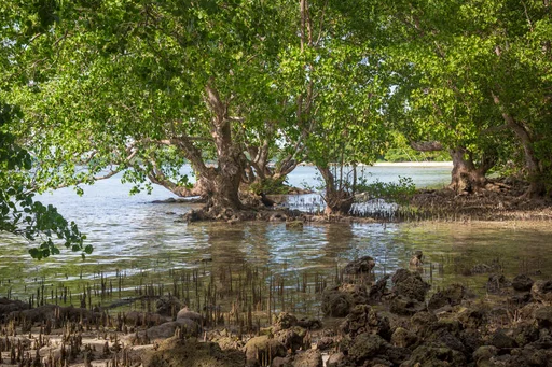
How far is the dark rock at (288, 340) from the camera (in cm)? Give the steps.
Edges: (274, 334), (305, 334)
Physical span: about 39.6 cm
Apparent span = 305 - 274 = 31 px
Focal length: about 680 px
Depth = focal length * physical span / apparent span = 680 * 39.6 / 31 = 868.6 cm
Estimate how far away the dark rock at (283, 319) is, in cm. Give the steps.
Edges: (273, 320), (297, 320)
Physical span: about 33.9 cm
Apparent span = 297 - 273 = 24 px
Depth = focal length * physical span / apparent span = 680 * 33.9 / 24 = 960.5 cm
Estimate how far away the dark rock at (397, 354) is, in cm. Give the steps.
Edges: (383, 355), (409, 355)
Physical span: about 30.4 cm
Apparent span = 409 - 383 = 26 px
Depth = focal length * physical span / apparent span = 680 * 30.4 / 26 = 795.1 cm
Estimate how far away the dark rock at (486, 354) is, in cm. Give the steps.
Edges: (472, 355), (497, 349)
Physical span: about 28.2 cm
Apparent span = sqrt((497 - 472)^2 + (355 - 349)^2) = 26 px
Depth = focal length * physical span / apparent span = 680 * 28.2 / 26 = 737.5 cm
